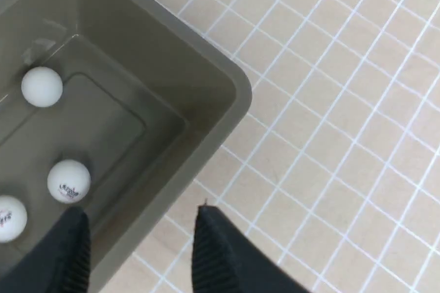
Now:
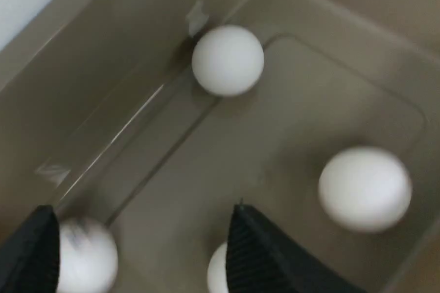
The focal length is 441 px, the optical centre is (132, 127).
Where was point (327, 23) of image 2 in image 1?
[105, 68]
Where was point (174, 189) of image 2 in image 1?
[4, 161]
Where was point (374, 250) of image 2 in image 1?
[109, 195]
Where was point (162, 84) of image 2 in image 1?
[2, 97]
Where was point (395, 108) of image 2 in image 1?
[132, 121]
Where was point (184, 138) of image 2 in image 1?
[14, 131]
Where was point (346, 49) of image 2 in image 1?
[112, 85]
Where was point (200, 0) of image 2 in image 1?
[27, 49]
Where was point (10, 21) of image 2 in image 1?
out of view
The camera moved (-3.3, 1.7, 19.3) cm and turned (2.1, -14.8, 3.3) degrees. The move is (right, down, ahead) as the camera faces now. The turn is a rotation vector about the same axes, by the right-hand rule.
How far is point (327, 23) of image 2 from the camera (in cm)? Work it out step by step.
Same point in image 1: (105, 68)
Lens distortion: small
Corrected for the turn = (105, 68) rotated by (-2.1, 14.8, -3.3) degrees = (217, 82)
Parallax in x = 217 - 327 = -110 px
Pixels from centre = 217 - 132 = 85 px
Depth = (focal length * move right - pixels from centre * move ahead) / parallax = (441 * (-3.3) - 85 * 19.3) / (-110) = (-1455.3 - 1640.5) / (-110) = -3095.8 / (-110) = 28.1 cm
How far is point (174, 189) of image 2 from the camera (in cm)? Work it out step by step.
Same point in image 1: (4, 161)
Lens distortion: small
Corrected for the turn = (4, 161) rotated by (-2.1, 14.8, -3.3) degrees = (124, 180)
Parallax in x = 124 - 174 = -50 px
Pixels from centre = 124 - 132 = -8 px
Depth = (focal length * move right - pixels from centre * move ahead) / parallax = (441 * (-3.3) - (-8) * 19.3) / (-50) = (-1455.3 - (-154.4)) / (-50) = -1300.9 / (-50) = 26.0 cm
